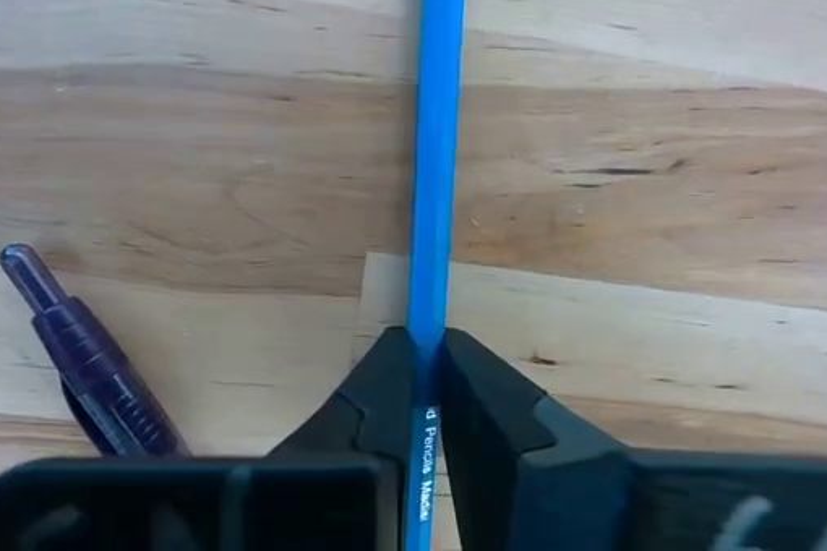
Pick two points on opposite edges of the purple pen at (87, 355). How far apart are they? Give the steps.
True span ≈ 1.2 cm
Opposite edges: (58, 375), (112, 339)
Apparent span = √((112 - 58)² + (375 - 339)²) = 65 px
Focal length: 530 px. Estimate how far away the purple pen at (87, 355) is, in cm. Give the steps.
Depth = focal length × true span / apparent span = 530 × 1.2 / 65 = 9.8 cm
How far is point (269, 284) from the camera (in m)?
0.103
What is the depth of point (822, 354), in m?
0.113
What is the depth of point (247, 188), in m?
0.099
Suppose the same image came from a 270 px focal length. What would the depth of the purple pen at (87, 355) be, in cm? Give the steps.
Depth = focal length × true span / apparent span = 270 × 1.2 / 65 = 5.0 cm
